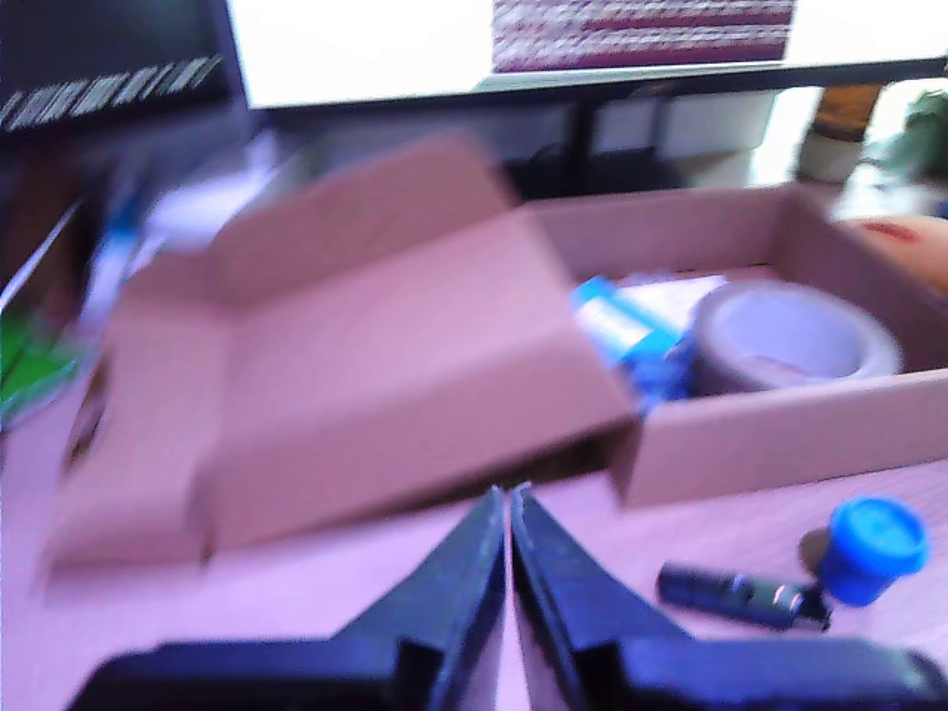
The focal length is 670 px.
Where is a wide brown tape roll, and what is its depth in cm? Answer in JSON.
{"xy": [793, 336], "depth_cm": 39.5}
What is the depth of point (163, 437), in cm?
33.2
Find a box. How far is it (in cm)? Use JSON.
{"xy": [770, 430], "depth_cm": 31.0}
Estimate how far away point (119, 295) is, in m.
0.406
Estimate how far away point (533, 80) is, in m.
0.454
